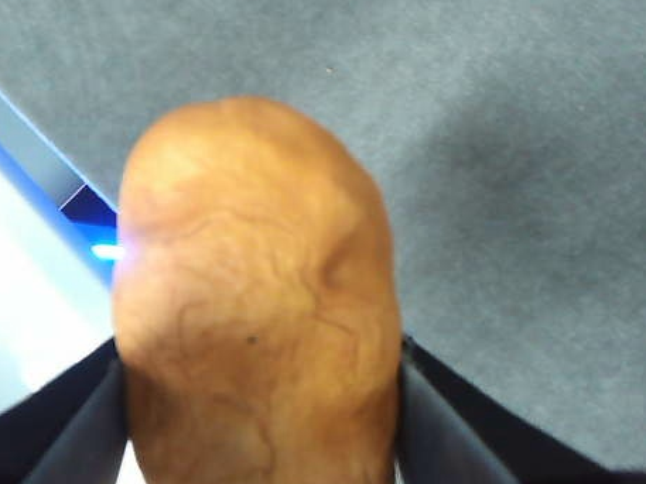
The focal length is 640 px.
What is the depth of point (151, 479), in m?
0.11
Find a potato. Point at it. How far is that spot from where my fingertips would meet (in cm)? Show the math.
Where the fingertips would meet: pixel (269, 346), depth ≈ 13.4 cm
Potato: pixel (255, 323), depth ≈ 9.9 cm
Forward = object depth − fingertip depth = 9.9 − 13.4 = -3.5 cm
Right of the fingertips ≈ -0.2 cm
Down from the fingertips ≈ -1.0 cm
Straight-line distance = √(forward² + right² + down²) = √((-3.5)² + (-0.2)² + (-1.0)²) = 3.6 cm
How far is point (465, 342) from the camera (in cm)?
25.7
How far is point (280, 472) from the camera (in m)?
0.10
